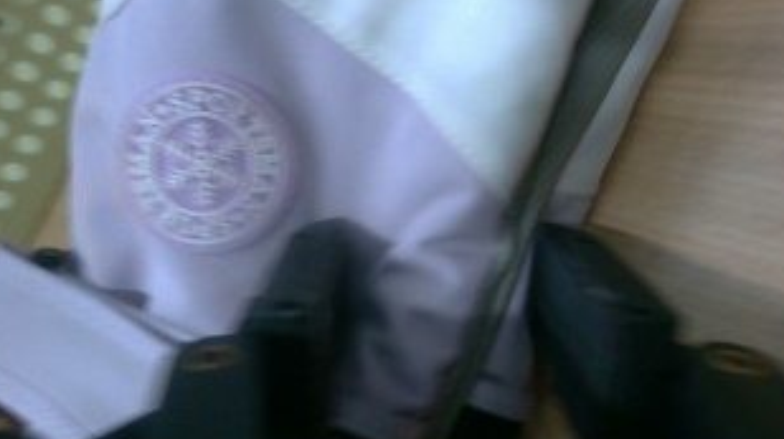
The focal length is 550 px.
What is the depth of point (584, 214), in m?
0.10
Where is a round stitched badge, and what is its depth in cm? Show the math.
Location: (209, 150)
Edges: (198, 245), (219, 76)
Apparent size = √((219 − 198)² + (245 − 76)²) = 170 px
Actual size ≈ 3.1 cm
Distance from the camera = focal length × actual size / apparent size = 550 × 3.1 / 170 = 10.0 cm
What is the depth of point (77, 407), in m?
0.10
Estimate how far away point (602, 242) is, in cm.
9.7
